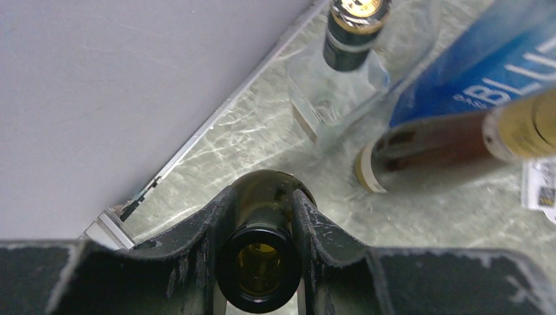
**Say the depth of the surface at (543,185).**
~370mm.

**Say the depth of the surface at (449,50).**
~262mm.

**Say the depth of the surface at (468,128).**
~160mm.

**Say the depth of the surface at (435,194).**
~384mm.

**Say the depth of the surface at (23,42).**
~175mm.

**Say the depth of the surface at (127,59).**
~245mm.

**What depth does the camera see the surface at (65,171) at?**
~285mm.

